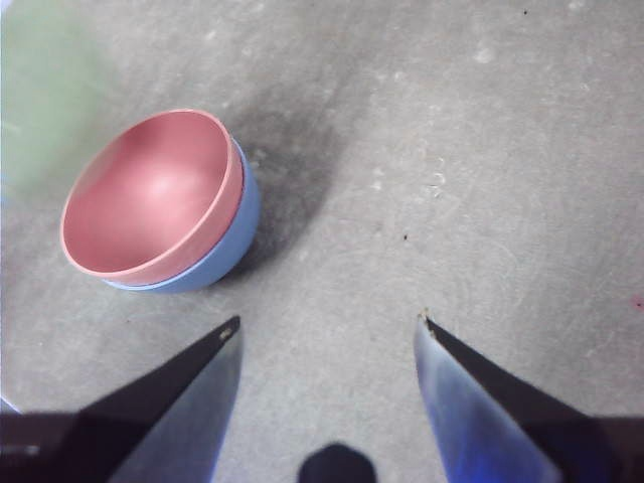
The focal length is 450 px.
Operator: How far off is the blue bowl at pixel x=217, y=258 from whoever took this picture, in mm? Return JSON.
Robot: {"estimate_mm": 320}
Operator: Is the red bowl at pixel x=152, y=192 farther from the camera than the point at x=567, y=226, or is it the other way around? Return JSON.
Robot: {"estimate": "red bowl at pixel x=152, y=192"}
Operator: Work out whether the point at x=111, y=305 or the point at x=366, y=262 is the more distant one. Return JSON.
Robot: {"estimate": "point at x=111, y=305"}
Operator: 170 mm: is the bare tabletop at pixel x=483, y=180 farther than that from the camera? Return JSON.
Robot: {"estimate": true}
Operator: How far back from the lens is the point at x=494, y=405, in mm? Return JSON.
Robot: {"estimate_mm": 84}
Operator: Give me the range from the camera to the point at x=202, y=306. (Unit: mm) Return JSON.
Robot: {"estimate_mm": 390}
